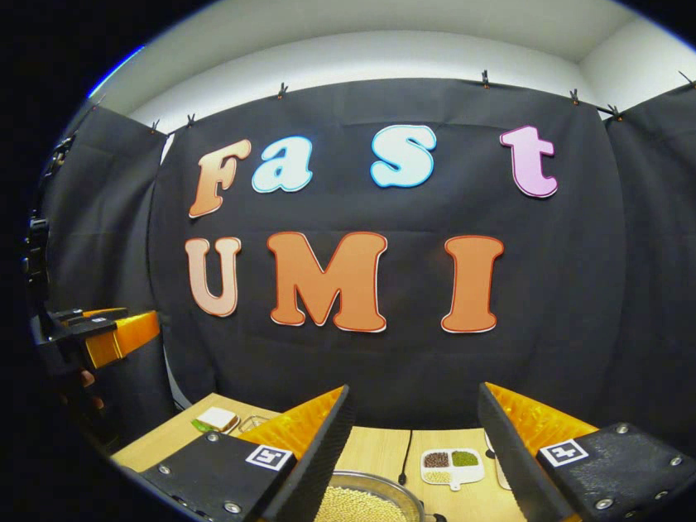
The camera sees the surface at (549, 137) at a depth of 0.585 m.
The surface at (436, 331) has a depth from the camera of 0.654 m.
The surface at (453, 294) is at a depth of 0.639 m.
